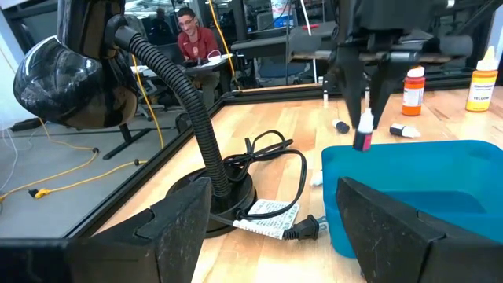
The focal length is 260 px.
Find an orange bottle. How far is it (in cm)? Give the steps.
Position in the image: (414, 79)
Edges: (404, 89), (423, 91)
Span in pixels = √((423 - 404)² + (91 - 89)²) = 19 px
True span ≈ 3.6 cm
Depth = focal length · true span / span in pixels = 260 · 3.6 / 19 = 49.3 cm
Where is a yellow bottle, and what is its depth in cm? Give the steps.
Position in the image: (484, 75)
Edges: (475, 111), (492, 46)
Span in pixels = √((492 - 475)² + (111 - 46)²) = 67 px
True span ≈ 12.0 cm
Depth = focal length · true span / span in pixels = 260 · 12.0 / 67 = 46.6 cm
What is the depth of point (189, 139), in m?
0.607
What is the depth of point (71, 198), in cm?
219.5
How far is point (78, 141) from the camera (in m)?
3.529
